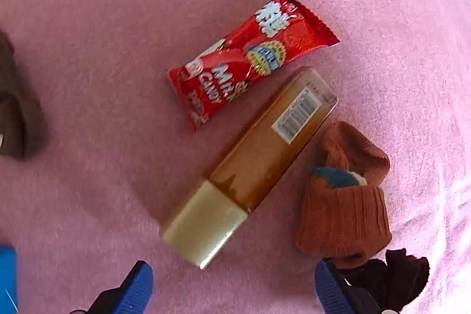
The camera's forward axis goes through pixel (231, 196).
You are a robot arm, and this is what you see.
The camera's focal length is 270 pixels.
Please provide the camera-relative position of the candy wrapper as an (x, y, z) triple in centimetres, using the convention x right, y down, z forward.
(0.8, -7.0, 12.3)
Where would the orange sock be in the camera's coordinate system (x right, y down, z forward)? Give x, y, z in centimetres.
(5.2, 0.2, 11.7)
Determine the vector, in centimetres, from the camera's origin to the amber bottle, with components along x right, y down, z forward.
(0.9, -1.6, 12.2)
